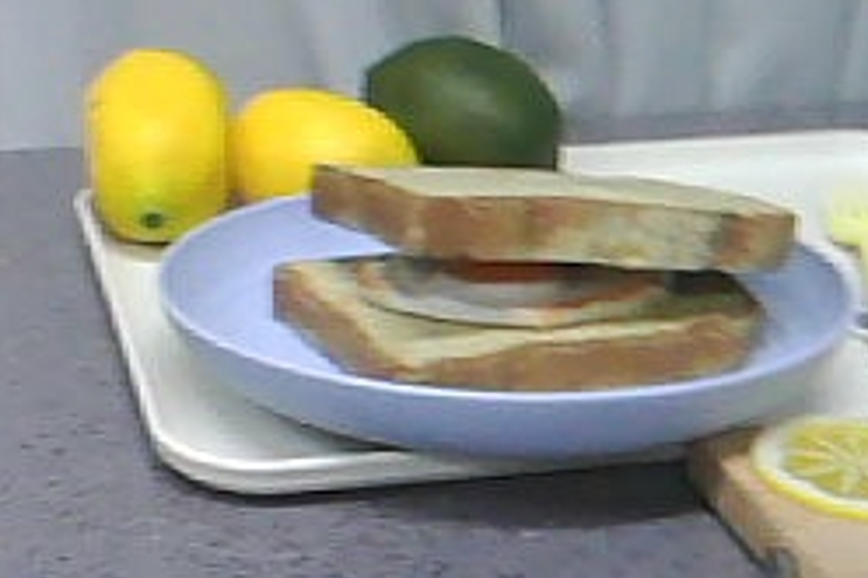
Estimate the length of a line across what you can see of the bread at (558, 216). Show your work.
True size ≈ 15.6 cm
Opposite edges: (312, 204), (794, 229)
Apparent size = √((794 − 312)² + (229 − 204)²) = 483 px
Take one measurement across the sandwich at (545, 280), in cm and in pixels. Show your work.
True size ≈ 15.6 cm
Opposite edges: (274, 275), (743, 284)
Apparent size = √((743 − 274)² + (284 − 275)²) = 469 px
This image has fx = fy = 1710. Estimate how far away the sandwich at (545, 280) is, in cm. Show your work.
Depth = focal length × true size ÷ apparent size = 1710 × 15.6 ÷ 469 = 56.9 cm
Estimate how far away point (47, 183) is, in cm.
76.1
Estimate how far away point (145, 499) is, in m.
0.51
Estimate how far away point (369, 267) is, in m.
0.56
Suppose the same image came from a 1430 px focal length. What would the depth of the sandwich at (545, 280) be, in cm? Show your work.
Depth = focal length × true size ÷ apparent size = 1430 × 15.6 ÷ 469 = 47.6 cm
